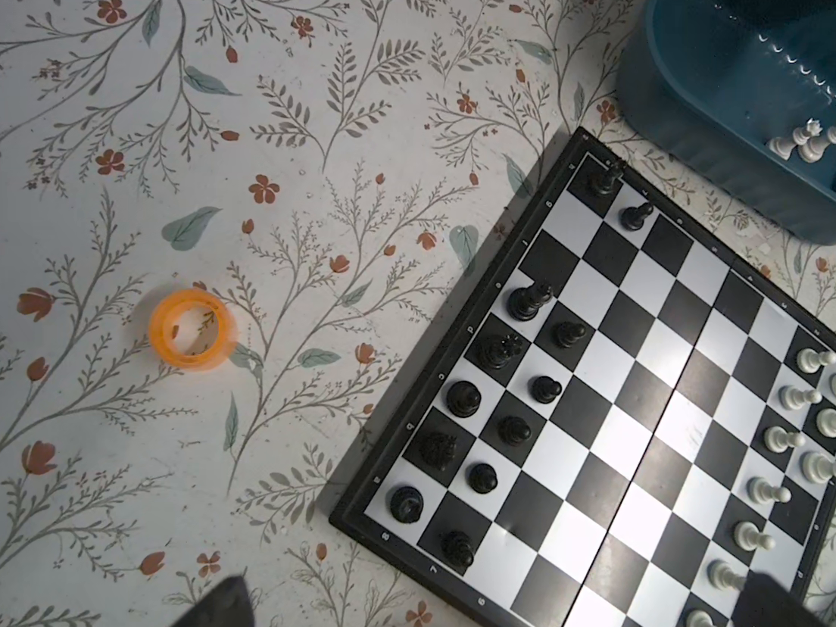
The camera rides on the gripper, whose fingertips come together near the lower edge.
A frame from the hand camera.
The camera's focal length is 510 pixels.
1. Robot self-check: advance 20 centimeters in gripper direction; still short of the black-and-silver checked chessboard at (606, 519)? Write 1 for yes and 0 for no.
0
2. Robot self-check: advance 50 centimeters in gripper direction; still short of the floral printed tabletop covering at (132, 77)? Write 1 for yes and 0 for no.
0
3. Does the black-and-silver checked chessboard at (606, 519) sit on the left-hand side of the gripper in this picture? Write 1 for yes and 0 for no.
0
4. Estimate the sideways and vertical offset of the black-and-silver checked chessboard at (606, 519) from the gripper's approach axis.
right by 71 millimeters and down by 154 millimeters
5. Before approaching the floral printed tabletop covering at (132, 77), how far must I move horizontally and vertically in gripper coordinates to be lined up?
left by 207 millimeters and up by 69 millimeters
